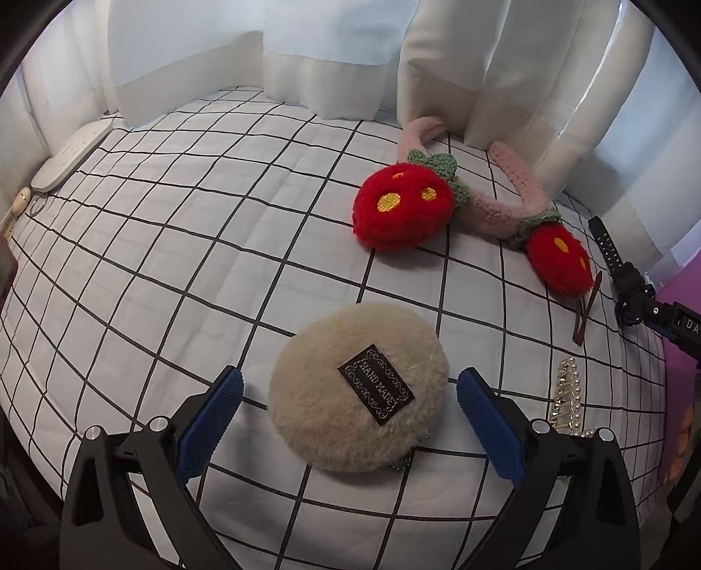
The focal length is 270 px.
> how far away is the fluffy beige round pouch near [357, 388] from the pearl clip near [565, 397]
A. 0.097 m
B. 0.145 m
B
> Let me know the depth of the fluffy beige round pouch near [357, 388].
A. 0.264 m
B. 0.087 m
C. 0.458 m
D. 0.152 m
B
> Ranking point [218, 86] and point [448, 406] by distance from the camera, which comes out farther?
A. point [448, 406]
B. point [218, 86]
B
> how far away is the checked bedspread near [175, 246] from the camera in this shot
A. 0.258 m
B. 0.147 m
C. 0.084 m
B
